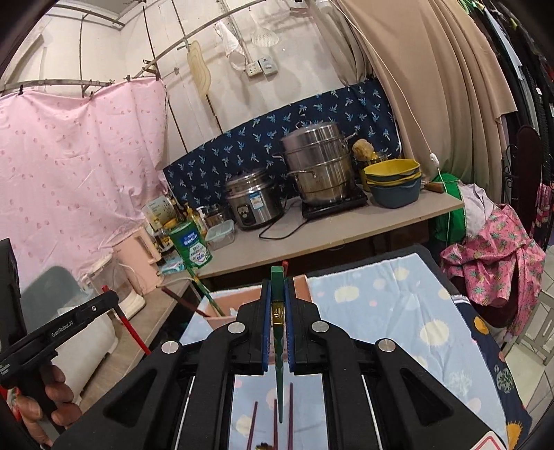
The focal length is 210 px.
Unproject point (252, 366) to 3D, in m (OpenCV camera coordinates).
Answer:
(-0.009, 0.045, 0.062)

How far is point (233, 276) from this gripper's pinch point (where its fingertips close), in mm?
724

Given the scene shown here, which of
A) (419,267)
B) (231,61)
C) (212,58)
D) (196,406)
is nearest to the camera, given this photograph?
(196,406)

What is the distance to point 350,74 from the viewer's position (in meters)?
0.928

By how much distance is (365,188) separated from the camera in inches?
37.85

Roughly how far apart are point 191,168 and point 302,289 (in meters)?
1.163

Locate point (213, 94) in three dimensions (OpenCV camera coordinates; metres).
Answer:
(-0.410, -0.877, 1.116)

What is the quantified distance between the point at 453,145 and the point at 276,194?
1.051 metres

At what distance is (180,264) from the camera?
85.7 cm

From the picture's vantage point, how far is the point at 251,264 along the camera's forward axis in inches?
29.19

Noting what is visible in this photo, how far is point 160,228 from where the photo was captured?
41.00 inches

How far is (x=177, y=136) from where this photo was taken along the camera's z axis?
1.245 metres

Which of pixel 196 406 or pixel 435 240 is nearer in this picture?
pixel 196 406

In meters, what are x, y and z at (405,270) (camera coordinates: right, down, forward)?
(0.317, 0.095, 0.461)

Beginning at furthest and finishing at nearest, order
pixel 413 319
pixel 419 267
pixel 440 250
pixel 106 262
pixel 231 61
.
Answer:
pixel 231 61 → pixel 440 250 → pixel 106 262 → pixel 419 267 → pixel 413 319

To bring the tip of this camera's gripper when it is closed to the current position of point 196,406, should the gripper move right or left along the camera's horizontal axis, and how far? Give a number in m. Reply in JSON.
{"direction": "left", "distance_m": 0.022}

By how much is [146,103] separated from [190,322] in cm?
130.4

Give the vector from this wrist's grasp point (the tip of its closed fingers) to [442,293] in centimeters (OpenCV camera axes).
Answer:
(34.8, 9.2, 21.4)

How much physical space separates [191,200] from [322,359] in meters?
1.444

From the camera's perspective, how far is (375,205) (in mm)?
808

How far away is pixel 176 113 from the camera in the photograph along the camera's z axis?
117.6 centimetres

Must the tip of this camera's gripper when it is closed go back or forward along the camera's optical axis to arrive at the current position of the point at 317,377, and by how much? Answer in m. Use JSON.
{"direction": "forward", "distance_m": 0.176}

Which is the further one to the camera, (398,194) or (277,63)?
(277,63)

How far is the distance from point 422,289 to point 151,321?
748 millimetres

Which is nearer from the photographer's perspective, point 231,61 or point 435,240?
point 435,240

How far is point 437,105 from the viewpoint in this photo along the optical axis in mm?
733

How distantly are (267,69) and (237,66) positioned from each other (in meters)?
0.234
